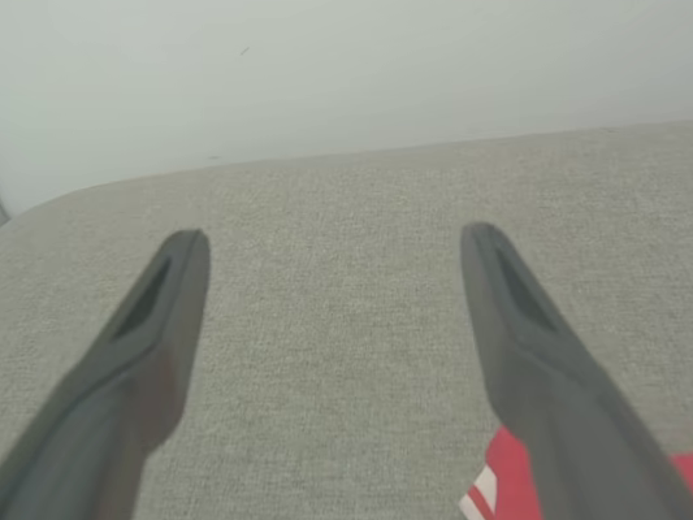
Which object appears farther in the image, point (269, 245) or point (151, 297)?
point (269, 245)

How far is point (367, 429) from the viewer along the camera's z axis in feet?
0.826

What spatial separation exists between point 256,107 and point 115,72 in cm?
15.2

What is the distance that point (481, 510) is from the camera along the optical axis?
0.212 meters

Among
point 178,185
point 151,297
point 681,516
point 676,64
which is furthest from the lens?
point 676,64

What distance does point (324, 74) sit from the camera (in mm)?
618

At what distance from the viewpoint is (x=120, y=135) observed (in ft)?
2.284

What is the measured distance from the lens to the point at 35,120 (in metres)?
0.703

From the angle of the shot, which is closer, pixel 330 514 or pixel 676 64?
pixel 330 514

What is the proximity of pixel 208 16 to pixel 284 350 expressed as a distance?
1.398 ft

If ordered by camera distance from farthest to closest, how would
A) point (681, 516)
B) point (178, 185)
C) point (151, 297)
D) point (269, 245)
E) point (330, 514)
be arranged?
1. point (178, 185)
2. point (269, 245)
3. point (330, 514)
4. point (151, 297)
5. point (681, 516)

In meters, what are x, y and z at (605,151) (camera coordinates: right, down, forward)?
(0.168, -0.071, 0.403)

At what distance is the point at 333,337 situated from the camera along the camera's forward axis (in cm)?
29.6

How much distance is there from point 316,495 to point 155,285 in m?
0.162

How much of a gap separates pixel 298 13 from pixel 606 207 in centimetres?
37.0

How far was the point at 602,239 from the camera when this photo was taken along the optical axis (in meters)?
0.318

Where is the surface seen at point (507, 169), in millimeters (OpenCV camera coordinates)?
(104, -59, 403)

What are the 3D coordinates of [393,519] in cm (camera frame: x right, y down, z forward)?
(1.6, 8.7, 22.1)

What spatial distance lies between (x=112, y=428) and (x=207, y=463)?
0.624ft

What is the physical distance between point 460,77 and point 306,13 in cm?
16.0

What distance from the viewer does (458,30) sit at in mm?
572

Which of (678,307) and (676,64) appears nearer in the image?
(678,307)

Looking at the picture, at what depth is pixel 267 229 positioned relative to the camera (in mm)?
392
